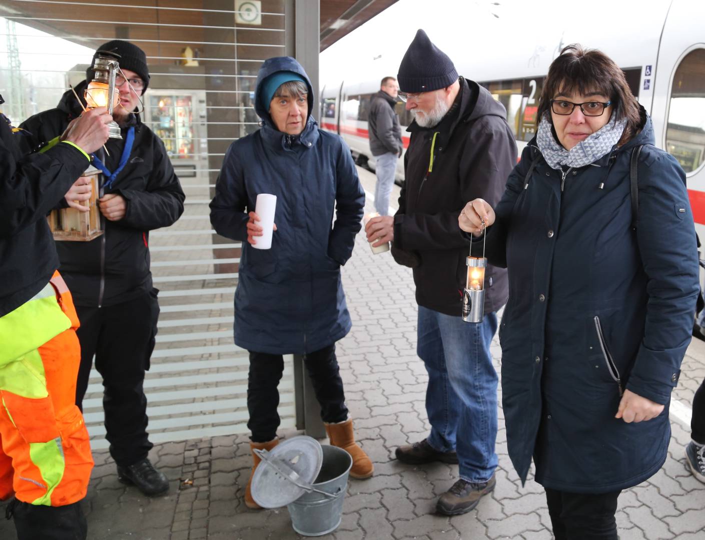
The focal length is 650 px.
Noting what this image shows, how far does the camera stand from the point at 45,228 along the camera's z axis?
2311 millimetres

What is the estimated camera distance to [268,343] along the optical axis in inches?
128

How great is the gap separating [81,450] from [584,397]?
73.3 inches

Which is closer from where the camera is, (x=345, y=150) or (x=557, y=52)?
(x=345, y=150)

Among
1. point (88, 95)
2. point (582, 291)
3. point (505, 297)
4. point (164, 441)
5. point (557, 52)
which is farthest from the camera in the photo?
point (557, 52)

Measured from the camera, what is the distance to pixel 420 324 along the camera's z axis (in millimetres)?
3473

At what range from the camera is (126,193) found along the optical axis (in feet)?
9.73

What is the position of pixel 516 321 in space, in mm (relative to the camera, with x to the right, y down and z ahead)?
(572, 179, 2275)

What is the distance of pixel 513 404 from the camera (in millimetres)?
2322

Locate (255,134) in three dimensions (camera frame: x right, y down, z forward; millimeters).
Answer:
(-481, -674, 3236)

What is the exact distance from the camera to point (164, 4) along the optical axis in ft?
12.2

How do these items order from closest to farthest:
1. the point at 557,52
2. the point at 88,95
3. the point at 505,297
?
the point at 88,95, the point at 505,297, the point at 557,52

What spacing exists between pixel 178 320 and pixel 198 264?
1.17ft

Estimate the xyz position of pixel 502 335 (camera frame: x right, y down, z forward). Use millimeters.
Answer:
(543, 236, 2363)

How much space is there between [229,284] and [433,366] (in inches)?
54.1

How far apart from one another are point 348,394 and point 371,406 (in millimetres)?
265

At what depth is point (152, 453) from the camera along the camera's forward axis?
382 cm

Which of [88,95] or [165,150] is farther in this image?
[165,150]

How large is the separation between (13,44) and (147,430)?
2.29 meters

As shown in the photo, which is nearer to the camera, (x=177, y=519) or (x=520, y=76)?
(x=177, y=519)

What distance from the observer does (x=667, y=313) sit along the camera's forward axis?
193 centimetres

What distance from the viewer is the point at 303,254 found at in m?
3.19

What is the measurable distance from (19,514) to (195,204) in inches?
80.5
